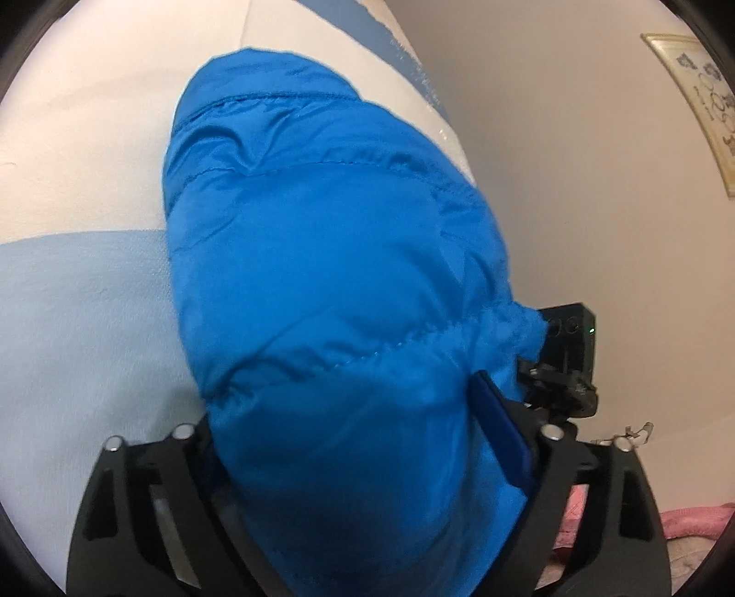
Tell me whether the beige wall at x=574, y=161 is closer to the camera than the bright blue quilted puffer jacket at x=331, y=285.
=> No.
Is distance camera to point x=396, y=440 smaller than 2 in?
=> No.
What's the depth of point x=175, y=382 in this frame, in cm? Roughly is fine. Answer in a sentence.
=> Looking through the camera, point x=175, y=382 is about 9 cm away.
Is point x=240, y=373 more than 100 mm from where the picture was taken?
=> No.
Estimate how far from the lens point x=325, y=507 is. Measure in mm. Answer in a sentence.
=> The z-distance from the camera to point x=325, y=507 is 71 mm.
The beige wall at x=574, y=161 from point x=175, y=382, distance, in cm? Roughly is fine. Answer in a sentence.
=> The distance from the beige wall at x=574, y=161 to point x=175, y=382 is 84 cm.
